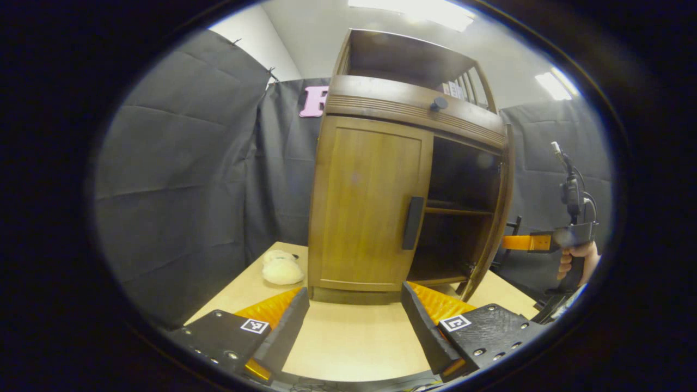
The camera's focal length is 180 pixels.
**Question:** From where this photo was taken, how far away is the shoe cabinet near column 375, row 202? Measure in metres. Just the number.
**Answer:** 0.292

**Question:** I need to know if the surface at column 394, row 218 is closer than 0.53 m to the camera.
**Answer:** Yes

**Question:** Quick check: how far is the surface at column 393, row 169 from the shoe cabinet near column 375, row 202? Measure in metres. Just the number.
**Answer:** 0.071

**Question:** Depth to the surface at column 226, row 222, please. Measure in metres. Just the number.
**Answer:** 0.722

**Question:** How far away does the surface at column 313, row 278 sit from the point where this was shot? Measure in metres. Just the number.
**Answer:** 0.318

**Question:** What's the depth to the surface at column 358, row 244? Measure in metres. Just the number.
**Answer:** 0.308

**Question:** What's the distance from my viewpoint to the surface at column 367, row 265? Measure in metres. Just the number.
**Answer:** 0.317

